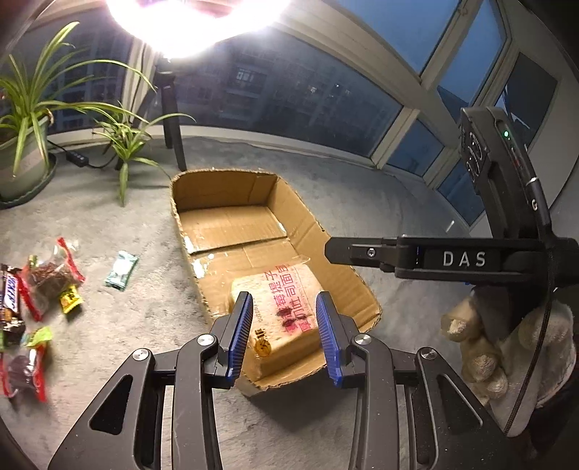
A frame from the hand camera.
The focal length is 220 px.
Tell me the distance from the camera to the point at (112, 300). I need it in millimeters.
173

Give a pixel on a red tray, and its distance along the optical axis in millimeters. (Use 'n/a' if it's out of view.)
n/a

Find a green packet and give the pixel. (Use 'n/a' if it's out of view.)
(122, 270)

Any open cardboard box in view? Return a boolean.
True

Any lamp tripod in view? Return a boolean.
True

